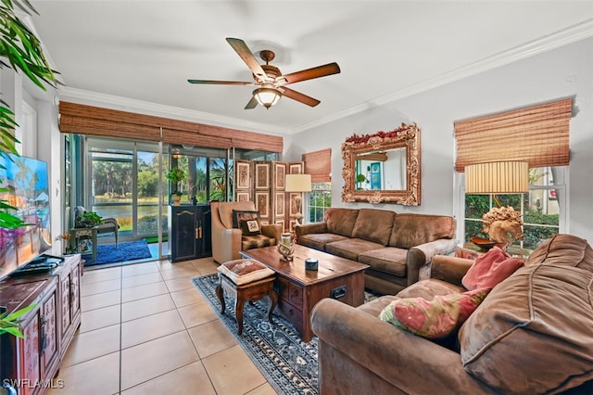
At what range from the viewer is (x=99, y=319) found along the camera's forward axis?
236cm

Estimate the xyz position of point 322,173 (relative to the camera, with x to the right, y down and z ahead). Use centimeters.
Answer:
(53, -47, 496)

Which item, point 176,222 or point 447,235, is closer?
point 447,235

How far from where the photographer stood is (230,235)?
376 cm

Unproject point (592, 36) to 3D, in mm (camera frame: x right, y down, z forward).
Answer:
(2550, -1385, 2146)

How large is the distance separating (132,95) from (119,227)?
3587 mm

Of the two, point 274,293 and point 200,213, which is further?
point 200,213

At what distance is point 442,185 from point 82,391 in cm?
382

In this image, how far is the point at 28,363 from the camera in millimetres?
1226

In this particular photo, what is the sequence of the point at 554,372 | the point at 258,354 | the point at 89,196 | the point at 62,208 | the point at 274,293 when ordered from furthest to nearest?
the point at 89,196 > the point at 62,208 > the point at 274,293 > the point at 258,354 > the point at 554,372

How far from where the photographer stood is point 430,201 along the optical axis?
131 inches

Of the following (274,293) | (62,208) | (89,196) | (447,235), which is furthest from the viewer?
(89,196)

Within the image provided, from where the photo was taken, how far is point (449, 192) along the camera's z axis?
312 cm

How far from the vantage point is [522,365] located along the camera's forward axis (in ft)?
2.16

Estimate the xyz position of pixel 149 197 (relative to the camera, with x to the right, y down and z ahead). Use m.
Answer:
(-3.74, -0.01, 6.34)

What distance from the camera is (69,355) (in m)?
1.84

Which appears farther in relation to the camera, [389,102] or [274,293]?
[389,102]

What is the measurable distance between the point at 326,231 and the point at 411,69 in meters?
2.66

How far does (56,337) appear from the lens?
5.28 ft

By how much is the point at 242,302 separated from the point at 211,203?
2657 millimetres

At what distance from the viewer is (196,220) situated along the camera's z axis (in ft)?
14.3

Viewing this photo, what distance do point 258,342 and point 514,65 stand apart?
144 inches

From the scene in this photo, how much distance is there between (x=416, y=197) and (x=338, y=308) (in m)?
2.71
